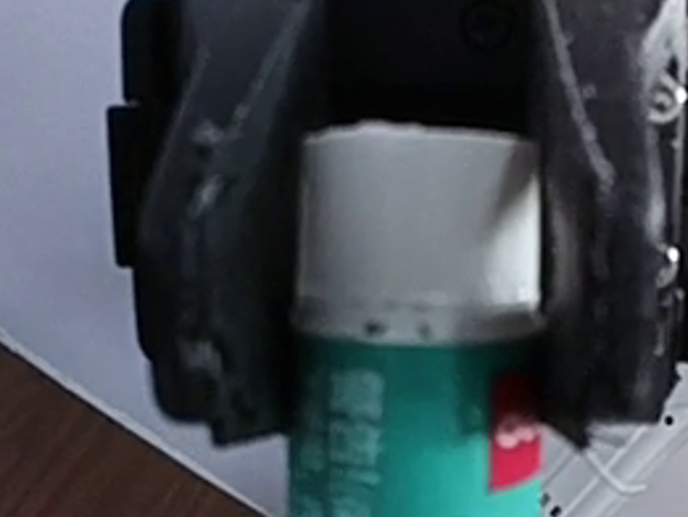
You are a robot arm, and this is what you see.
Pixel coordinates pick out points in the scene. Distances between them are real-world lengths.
Input: I'd like to know the distance between point (322, 254) and point (380, 470).
Output: 1.7 centimetres
Input: What's the as-the-crow-flies distance from point (154, 133) to point (283, 149)?
Output: 7.2 centimetres
Input: Point (380, 470) closer than 4 centimetres to the lens?
Output: No
Input: Can you tell if point (283, 149) is closer to the camera than point (154, 133)?
Output: Yes
